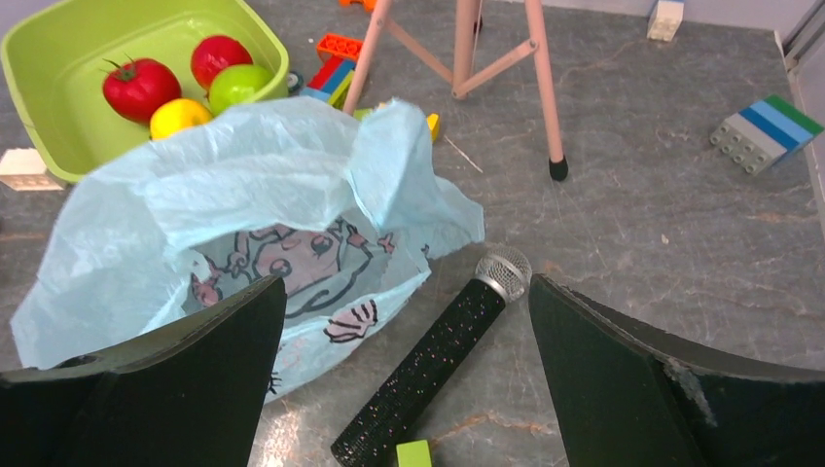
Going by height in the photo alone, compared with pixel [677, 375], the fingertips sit higher.
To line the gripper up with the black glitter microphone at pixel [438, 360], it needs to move 2.4 cm to the right.
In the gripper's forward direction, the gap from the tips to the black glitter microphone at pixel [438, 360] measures 5.7 cm.
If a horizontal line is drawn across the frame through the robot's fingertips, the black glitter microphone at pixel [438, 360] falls below it.
